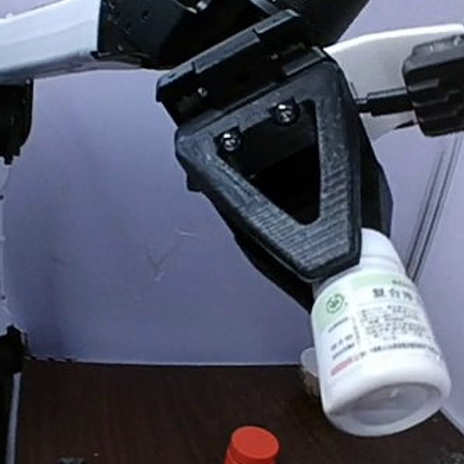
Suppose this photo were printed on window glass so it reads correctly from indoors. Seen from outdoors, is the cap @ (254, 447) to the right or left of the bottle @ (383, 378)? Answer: Right
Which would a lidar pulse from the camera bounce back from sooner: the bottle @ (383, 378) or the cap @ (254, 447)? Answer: The bottle
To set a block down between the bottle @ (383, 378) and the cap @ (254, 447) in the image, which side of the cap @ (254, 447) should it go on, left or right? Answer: Right
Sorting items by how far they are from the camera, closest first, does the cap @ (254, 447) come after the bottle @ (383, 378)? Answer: Yes
